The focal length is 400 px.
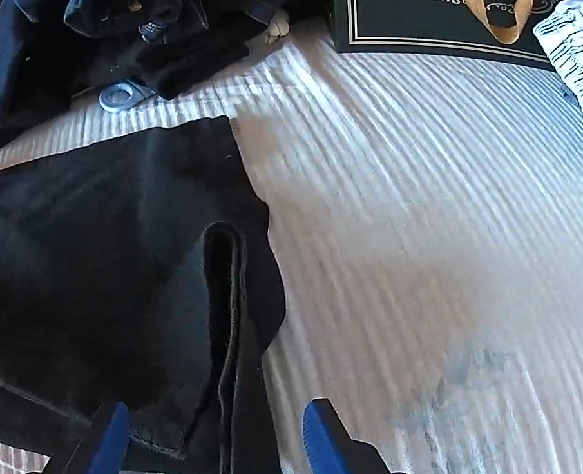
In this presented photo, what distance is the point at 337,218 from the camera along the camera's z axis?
221 mm

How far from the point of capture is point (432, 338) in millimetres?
178

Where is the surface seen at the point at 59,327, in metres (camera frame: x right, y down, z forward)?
(-0.126, 0.047, 0.185)

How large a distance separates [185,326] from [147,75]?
0.22m

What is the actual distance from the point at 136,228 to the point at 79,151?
104 mm

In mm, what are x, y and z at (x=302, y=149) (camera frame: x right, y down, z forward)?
(8, -57, 255)

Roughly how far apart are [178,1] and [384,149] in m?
0.18

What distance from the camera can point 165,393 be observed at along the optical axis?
16.3 cm

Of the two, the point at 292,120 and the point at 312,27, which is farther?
the point at 312,27

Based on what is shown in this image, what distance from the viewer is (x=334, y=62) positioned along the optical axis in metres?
0.32

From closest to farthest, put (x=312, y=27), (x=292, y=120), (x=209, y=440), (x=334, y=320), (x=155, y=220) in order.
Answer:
(x=209, y=440) → (x=334, y=320) → (x=155, y=220) → (x=292, y=120) → (x=312, y=27)

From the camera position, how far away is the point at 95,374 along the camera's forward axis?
16.9 cm

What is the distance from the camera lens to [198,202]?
221 mm

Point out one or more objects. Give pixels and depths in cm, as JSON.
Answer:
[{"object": "black garment", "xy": [62, 279], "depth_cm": 20.4}]

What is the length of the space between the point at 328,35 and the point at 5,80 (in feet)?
0.94

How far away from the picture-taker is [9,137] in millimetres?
300

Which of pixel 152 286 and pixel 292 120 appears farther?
pixel 292 120

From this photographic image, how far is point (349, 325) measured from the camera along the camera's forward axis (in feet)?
0.61
